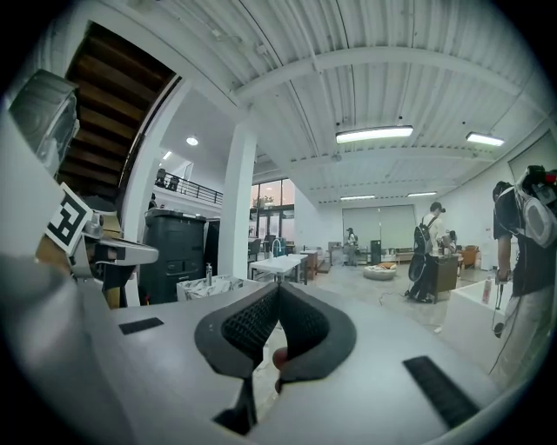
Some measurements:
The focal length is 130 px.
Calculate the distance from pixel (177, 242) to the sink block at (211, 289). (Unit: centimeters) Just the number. 53.4
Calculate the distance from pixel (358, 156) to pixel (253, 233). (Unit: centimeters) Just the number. 612.5
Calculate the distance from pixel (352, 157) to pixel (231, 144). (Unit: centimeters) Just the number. 230.6
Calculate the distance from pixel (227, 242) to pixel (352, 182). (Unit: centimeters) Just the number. 412.9
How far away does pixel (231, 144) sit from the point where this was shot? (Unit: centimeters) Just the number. 153.2
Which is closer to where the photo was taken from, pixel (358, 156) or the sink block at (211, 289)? sink block at (211, 289)
